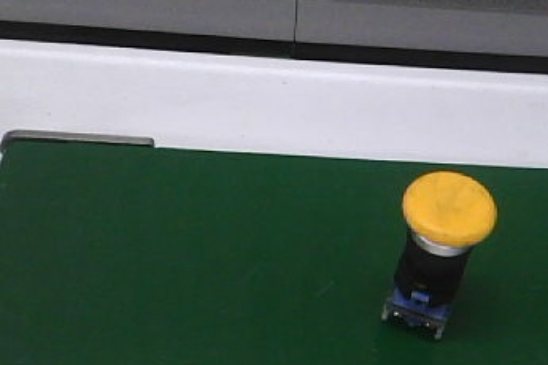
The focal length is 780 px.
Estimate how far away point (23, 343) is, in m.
0.342
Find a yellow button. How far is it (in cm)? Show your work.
Position in the image: (448, 208)
Endpoints: (403, 197), (496, 220)
Size in pixels = sqrt((496 - 403)**2 + (220 - 197)**2) = 96 px
True size ~ 3.7 cm
Distance = focal length * true size / size in pixels = 780 * 3.7 / 96 = 30.1 cm
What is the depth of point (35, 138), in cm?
41.1
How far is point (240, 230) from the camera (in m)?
0.390
